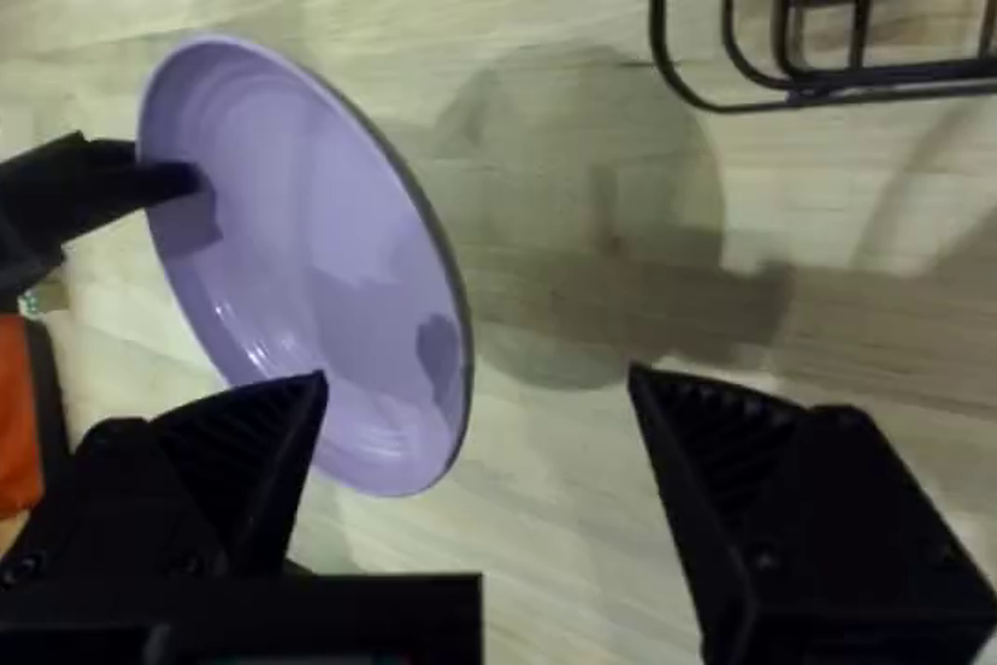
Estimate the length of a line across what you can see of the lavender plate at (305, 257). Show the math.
Real size ≈ 16.4 cm
Opposite edges: (172, 53), (444, 473)
Size in pixels = sqrt((444 - 172)^2 + (473 - 53)^2) = 500 px
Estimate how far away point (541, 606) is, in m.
0.41
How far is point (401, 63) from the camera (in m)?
0.40
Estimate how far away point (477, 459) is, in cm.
42.1
